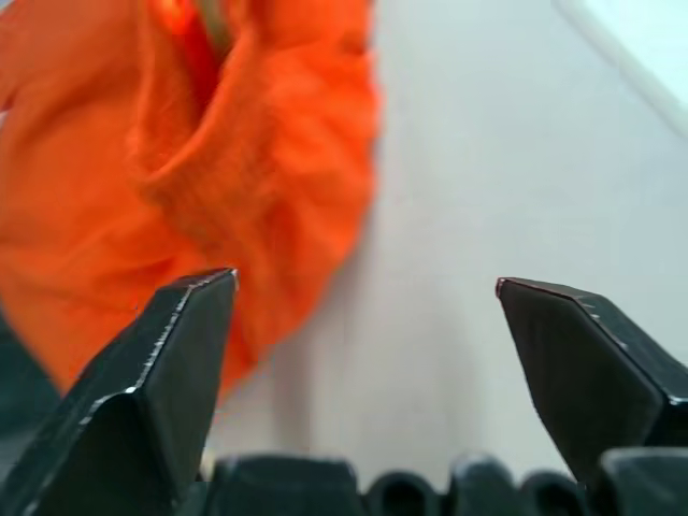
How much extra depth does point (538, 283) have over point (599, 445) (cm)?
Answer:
2.5cm
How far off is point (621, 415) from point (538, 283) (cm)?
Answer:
3.4cm
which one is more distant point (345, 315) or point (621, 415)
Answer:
point (345, 315)
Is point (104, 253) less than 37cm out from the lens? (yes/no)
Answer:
yes
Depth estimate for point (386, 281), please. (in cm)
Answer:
23.2cm
